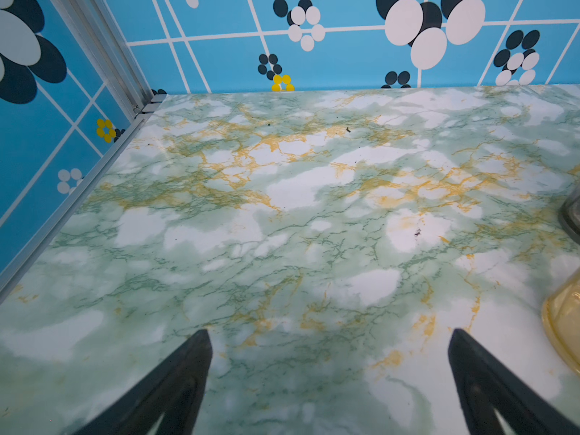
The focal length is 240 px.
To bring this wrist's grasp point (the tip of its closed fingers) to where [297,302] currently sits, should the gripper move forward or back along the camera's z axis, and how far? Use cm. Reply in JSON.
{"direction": "forward", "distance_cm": 8.6}

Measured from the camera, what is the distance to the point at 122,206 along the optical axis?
10.40 inches

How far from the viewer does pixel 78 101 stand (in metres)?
0.366

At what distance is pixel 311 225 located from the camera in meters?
0.219

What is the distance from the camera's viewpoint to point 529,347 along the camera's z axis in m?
0.138

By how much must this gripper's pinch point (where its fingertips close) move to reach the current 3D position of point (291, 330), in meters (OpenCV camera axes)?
(-0.012, 0.026, 0.075)

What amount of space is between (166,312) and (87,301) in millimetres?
62

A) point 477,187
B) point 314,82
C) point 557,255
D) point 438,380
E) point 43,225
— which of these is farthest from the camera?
point 314,82

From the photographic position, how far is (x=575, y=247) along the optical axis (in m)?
0.168

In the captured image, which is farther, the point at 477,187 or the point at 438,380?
the point at 477,187

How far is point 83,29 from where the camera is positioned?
359 mm

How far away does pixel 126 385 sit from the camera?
17.0 centimetres

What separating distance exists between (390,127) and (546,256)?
20.0cm

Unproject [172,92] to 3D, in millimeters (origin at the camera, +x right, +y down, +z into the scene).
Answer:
(-195, -201, 440)

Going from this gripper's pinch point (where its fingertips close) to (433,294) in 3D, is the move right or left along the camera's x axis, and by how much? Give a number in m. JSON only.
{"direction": "right", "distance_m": 0.091}

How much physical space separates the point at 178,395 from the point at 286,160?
222 millimetres

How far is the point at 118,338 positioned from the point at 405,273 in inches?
8.07

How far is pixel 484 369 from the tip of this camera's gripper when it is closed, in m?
0.052

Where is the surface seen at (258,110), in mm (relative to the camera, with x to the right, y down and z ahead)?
(-41, -143, 347)

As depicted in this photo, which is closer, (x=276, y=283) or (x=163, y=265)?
(x=276, y=283)

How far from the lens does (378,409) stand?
0.453 ft

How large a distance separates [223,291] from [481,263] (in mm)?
201

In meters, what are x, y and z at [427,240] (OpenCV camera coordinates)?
(0.117, 0.018, 0.193)

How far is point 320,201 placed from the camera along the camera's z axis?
0.767 feet

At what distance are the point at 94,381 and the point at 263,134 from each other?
24.8 centimetres

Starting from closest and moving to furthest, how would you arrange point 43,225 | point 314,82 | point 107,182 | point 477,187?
point 477,187, point 107,182, point 43,225, point 314,82
